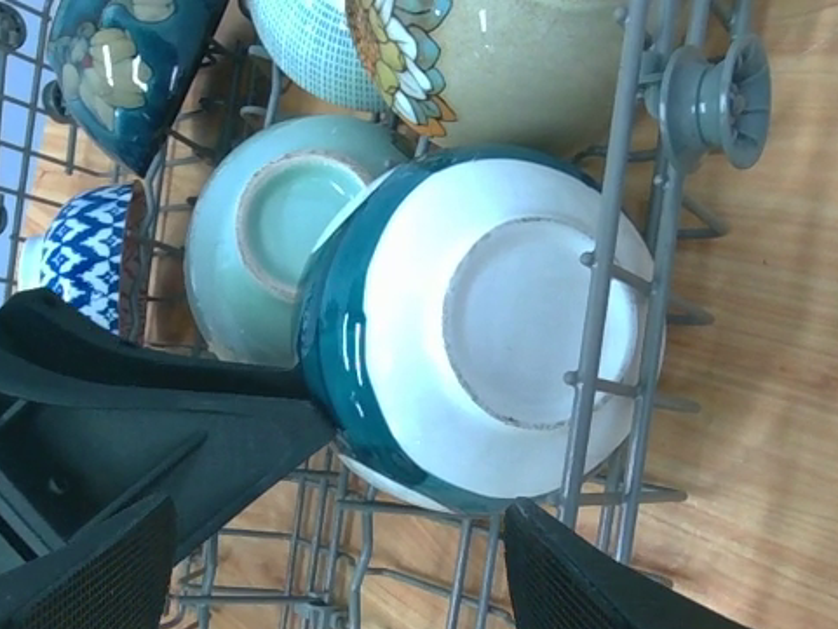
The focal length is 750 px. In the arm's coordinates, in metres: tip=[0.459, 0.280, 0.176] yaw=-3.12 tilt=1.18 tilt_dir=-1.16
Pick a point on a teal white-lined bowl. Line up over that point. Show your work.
Teal white-lined bowl: pixel (448, 277)
Going straight down, the gripper lands at: (643, 522)
Gap right in the picture ≈ -0.004 m
Gap up in the picture ≈ 0.061 m
Picture right, in the arm's axes = (cos(yaw), sin(yaw)) = (cos(-3.12), sin(-3.12)) = (-1.000, -0.022)
Picture up, in the arm's axes = (-sin(yaw), cos(yaw)) = (0.022, -1.000)
Move = gap right × picture right + gap up × picture up = -0.004 × (-1.000, -0.022) + 0.061 × (0.022, -1.000) = (0.005, -0.061) m
New position = tip + move = (0.459, 0.280) + (0.005, -0.061) = (0.464, 0.219) m
Distance to move = √(0.005² + (-0.061)²) = 0.061 m
Lined up already (within 0.02 m)? 0.061 ≥ 0.02, so no
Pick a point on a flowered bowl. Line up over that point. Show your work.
Flowered bowl: pixel (126, 53)
Going straight down, the gripper lands at: (643, 522)
Gap right in the picture ≈ -0.190 m
Gap up in the picture ≈ 0.216 m
Picture right, in the arm's axes = (cos(yaw), sin(yaw)) = (cos(-3.12), sin(-3.12)) = (-1.000, -0.022)
Picture up, in the arm's axes = (-sin(yaw), cos(yaw)) = (0.022, -1.000)
Move = gap right × picture right + gap up × picture up = -0.190 × (-1.000, -0.022) + 0.216 × (0.022, -1.000) = (0.195, -0.212) m
New position = tip + move = (0.459, 0.280) + (0.195, -0.212) = (0.654, 0.068) m
Distance to move = √(0.195² + (-0.212)²) = 0.288 m
Lined up already (within 0.02 m)? 0.288 ≥ 0.02, so no
